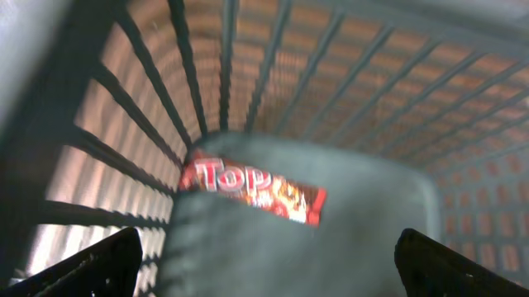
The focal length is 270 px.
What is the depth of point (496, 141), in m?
0.283
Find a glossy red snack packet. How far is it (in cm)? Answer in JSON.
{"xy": [293, 199], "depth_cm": 33.7}
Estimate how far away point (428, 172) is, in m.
0.383
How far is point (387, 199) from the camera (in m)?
0.379
